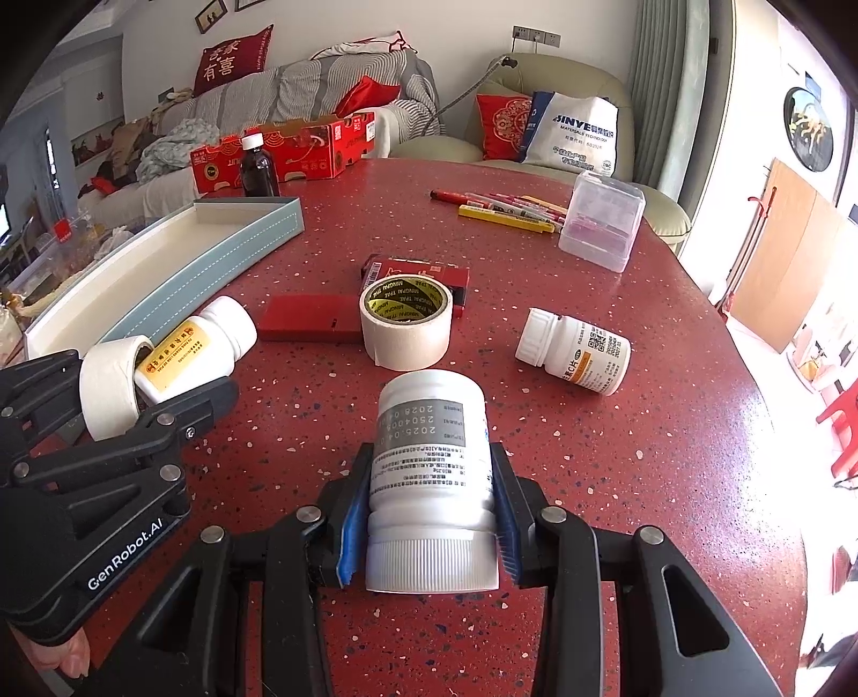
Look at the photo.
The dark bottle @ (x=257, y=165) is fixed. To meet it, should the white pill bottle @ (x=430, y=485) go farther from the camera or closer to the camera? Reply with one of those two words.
farther
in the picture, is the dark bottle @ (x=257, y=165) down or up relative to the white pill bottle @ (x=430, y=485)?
up
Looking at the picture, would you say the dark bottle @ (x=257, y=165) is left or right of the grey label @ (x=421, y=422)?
left
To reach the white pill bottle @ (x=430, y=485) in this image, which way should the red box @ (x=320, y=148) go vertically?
down
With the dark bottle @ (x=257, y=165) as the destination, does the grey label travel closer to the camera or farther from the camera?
farther
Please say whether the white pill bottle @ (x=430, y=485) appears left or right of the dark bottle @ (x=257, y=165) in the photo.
right
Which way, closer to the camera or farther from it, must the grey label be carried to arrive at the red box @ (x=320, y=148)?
farther
